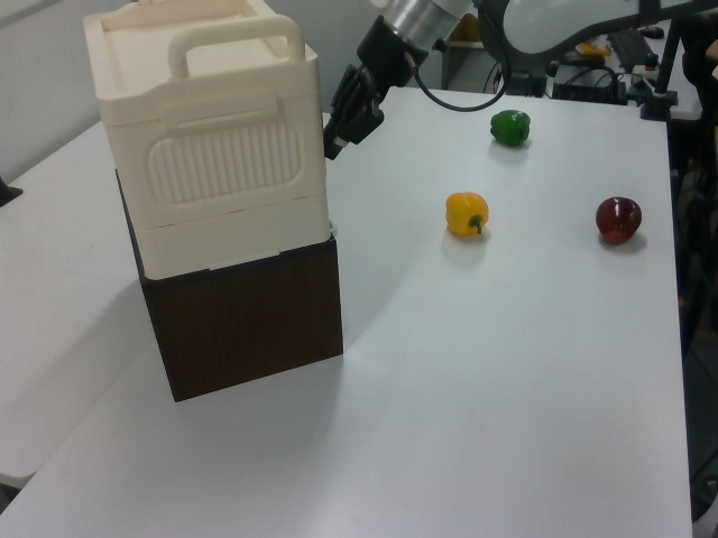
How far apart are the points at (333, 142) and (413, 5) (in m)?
0.195
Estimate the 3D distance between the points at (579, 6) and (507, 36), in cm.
7.4
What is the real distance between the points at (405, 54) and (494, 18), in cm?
14.4
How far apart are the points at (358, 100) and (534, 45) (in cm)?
23.4
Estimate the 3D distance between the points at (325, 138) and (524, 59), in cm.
30.1
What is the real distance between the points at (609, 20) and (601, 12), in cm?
1.3
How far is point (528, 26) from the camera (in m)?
0.679
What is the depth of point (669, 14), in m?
0.691
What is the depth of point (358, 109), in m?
0.849
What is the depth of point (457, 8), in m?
0.771
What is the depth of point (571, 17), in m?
0.680
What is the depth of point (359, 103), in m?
0.840
